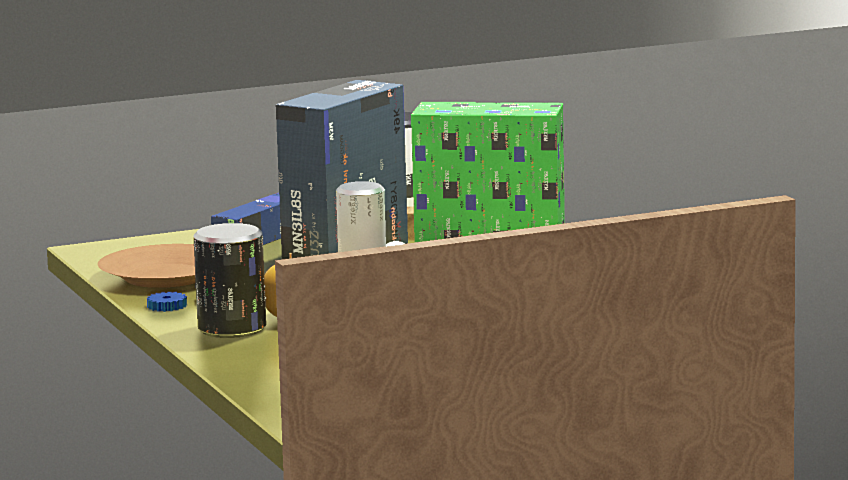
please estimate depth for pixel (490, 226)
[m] 3.12 m
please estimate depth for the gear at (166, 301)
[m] 3.15 m
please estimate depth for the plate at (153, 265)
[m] 3.33 m
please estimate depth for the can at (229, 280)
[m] 3.02 m
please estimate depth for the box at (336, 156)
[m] 3.23 m
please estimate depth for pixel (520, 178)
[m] 3.10 m
